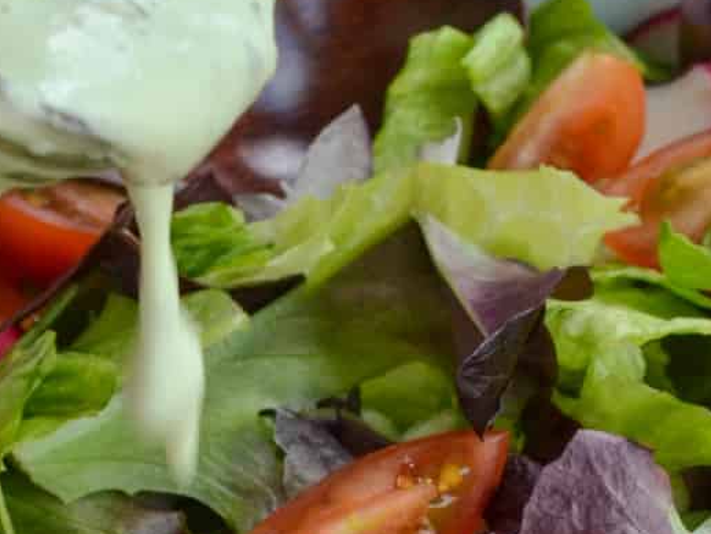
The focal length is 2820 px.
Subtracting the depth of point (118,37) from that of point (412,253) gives 13.8 cm.
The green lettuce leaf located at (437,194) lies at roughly 46.0 cm from the camera.
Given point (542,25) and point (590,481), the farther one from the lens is point (542,25).
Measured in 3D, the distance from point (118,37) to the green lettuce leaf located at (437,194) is 15.3 cm.
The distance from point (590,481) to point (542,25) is 15.9 cm.
